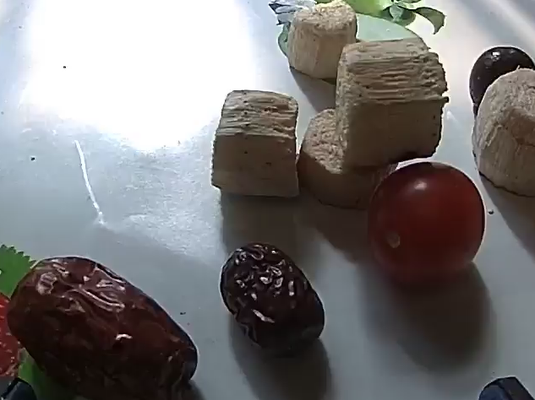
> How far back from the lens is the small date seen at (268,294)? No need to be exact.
Around 111 mm.
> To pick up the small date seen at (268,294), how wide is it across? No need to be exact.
Around 18 mm.
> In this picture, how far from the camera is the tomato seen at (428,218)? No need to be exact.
Around 113 mm.
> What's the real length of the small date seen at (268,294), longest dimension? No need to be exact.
Around 27 mm.
